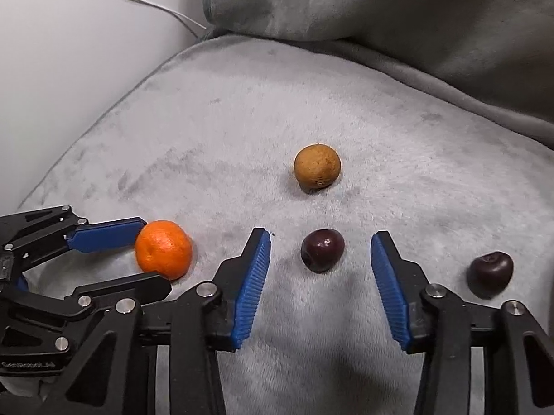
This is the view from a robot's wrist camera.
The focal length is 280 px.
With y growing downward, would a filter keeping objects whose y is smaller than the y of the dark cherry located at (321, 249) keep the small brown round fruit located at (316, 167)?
yes
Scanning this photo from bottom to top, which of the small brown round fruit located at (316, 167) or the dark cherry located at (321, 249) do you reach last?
the small brown round fruit
